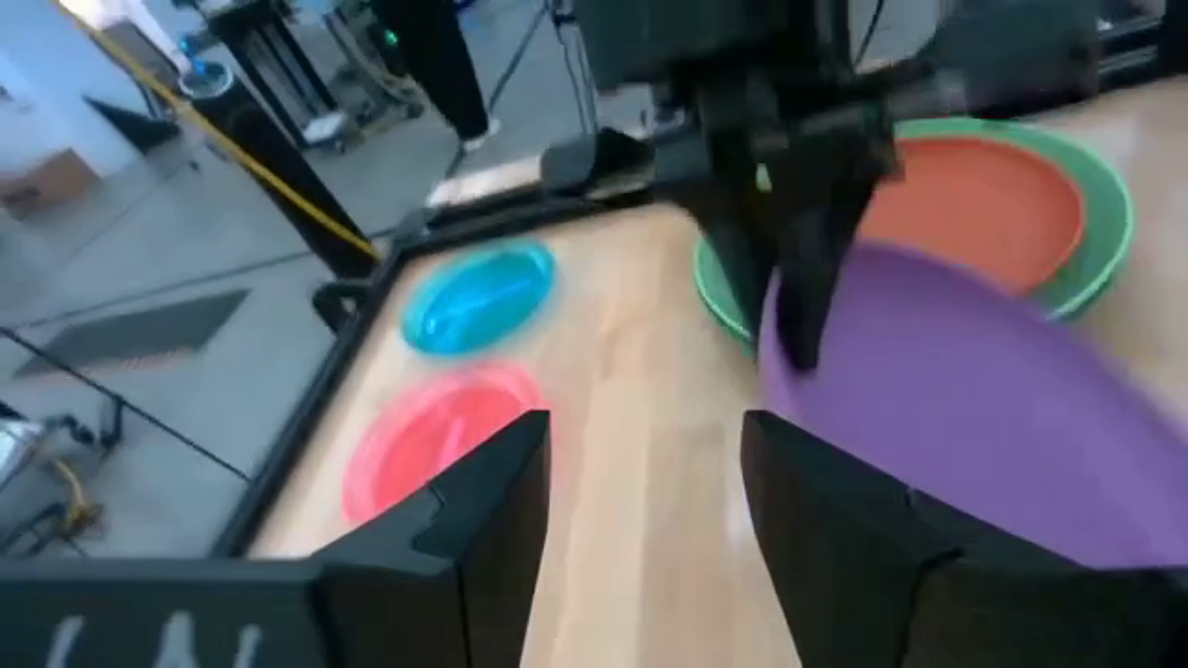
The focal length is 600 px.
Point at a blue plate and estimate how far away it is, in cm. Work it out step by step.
Location: (479, 297)
Edge pixels: (404, 337), (554, 262)
Span in the image = √((554 - 404)² + (337 - 262)²) = 168 px
Real span ≈ 15.2 cm
Distance from the camera = focal length · real span / span in the image = 600 · 15.2 / 168 = 54.3 cm
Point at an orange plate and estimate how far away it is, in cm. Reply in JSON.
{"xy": [984, 206], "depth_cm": 38.0}
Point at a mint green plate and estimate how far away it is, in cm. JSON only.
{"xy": [1066, 295], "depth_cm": 30.7}
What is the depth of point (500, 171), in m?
0.744
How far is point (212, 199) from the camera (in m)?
4.273
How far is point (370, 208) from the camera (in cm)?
320.6
